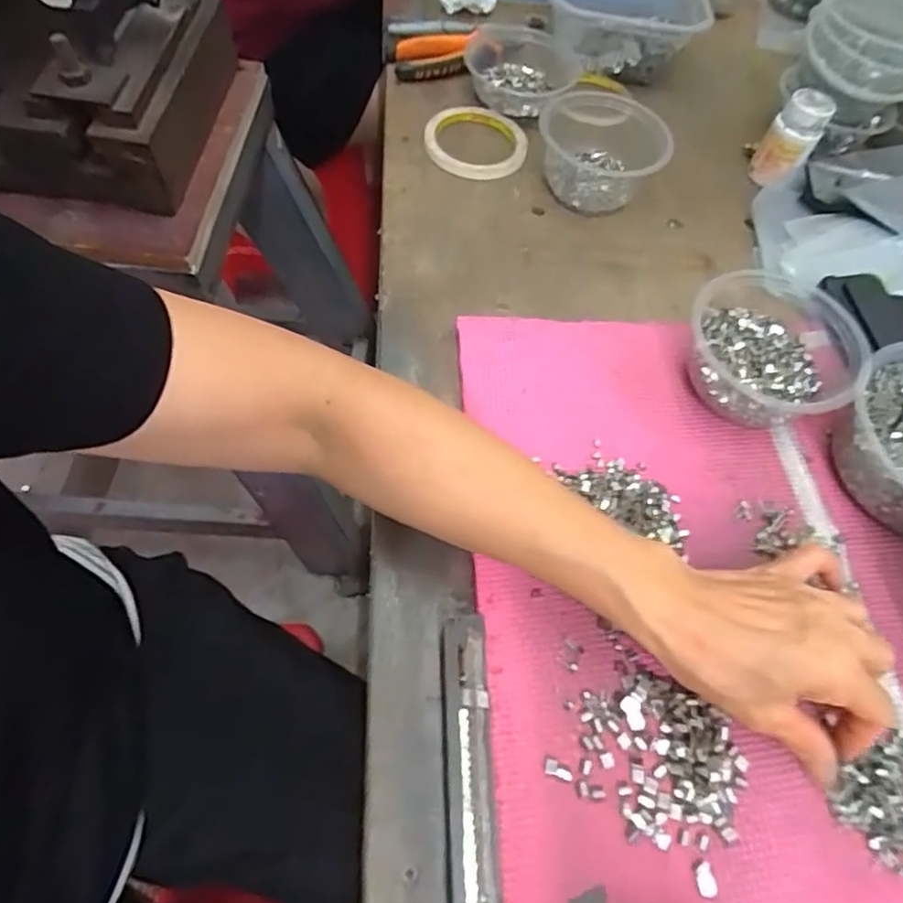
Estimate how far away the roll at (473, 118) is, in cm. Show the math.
Opposite edges: (423, 142), (527, 142)
Actual size ≈ 10.1 cm
Apparent size = 527 - 423 = 104 px
Focal length ≈ 610 px
Distance = focal length * actual size / apparent size = 610 * 10.1 / 104 = 59.2 cm
